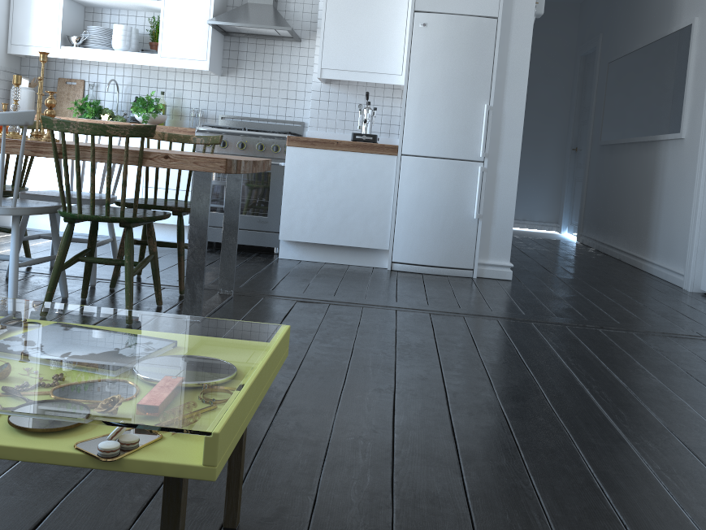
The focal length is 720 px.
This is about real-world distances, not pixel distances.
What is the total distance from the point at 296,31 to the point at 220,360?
3.52 metres

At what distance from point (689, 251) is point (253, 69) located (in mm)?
3674

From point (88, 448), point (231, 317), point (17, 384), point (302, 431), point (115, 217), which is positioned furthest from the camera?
point (17, 384)

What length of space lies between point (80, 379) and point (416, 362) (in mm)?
5961

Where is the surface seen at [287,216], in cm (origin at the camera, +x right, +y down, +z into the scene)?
(-46, -34, 505)

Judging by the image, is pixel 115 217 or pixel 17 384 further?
pixel 17 384

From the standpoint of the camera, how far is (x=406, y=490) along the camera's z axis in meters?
1.73

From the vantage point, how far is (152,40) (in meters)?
5.68

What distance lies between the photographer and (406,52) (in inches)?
202

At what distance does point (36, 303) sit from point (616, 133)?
18.5ft

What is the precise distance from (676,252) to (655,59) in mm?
1877

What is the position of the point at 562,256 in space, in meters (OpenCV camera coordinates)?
(2.01, -0.08, 6.82)

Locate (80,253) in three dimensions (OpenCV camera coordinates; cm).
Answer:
(-120, -6, 320)

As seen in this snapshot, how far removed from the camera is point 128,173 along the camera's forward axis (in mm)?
5418

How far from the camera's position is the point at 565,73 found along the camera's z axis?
945cm

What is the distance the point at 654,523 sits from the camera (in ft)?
5.48

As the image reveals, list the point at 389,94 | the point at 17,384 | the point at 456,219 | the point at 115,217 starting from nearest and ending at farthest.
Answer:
the point at 115,217 → the point at 456,219 → the point at 389,94 → the point at 17,384

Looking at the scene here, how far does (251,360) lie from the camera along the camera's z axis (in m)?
7.47

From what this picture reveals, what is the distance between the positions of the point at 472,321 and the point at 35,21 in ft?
13.6

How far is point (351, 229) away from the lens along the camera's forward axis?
16.5ft

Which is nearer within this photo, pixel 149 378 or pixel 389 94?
pixel 389 94

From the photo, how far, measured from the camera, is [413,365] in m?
2.76

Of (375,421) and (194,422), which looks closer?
(375,421)
